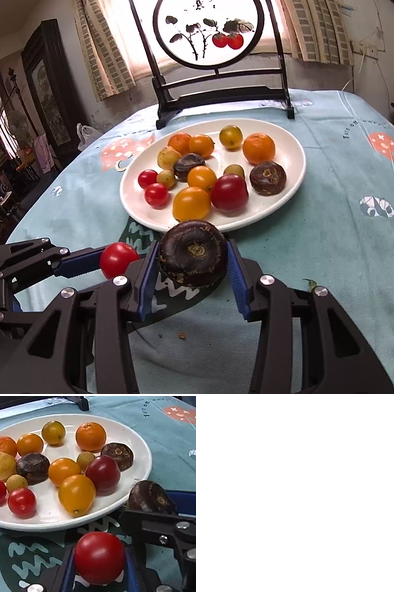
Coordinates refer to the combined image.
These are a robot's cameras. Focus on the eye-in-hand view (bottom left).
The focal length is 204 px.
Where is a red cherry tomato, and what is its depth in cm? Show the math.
Pixel: (99, 562)
Edges: (73, 558), (125, 558)
Size in the image = 125 - 73 = 52 px
True size ≈ 2.9 cm
Depth = focal length · true size / size in the image = 204 · 2.9 / 52 = 11.4 cm
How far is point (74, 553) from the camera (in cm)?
11.1
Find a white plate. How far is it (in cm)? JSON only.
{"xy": [133, 445], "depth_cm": 28.4}
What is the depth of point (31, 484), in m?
0.24
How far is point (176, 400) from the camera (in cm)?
51.9
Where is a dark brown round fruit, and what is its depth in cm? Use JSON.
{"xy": [150, 497], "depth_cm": 13.4}
